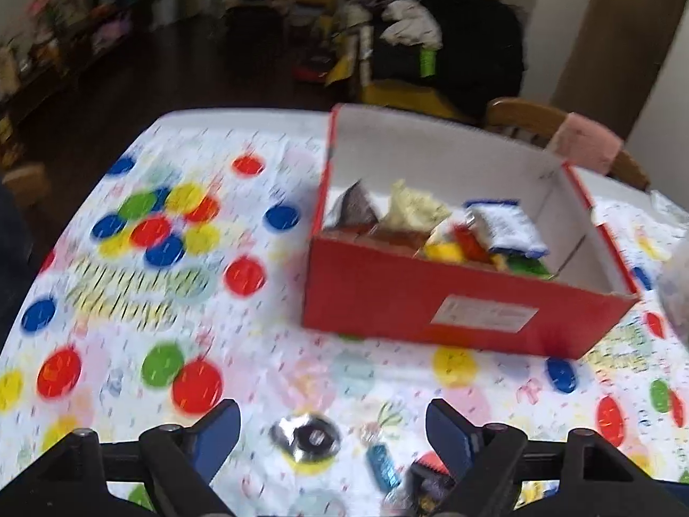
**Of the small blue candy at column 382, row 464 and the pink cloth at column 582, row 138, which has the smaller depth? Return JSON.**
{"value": "small blue candy"}

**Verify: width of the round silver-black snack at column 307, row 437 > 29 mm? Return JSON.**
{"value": true}

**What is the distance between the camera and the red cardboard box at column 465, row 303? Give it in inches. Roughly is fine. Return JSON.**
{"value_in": 11}

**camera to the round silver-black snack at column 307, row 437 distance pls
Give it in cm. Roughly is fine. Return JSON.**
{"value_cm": 27}

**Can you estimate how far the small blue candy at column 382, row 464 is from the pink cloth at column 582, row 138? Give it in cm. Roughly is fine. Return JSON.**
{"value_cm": 88}

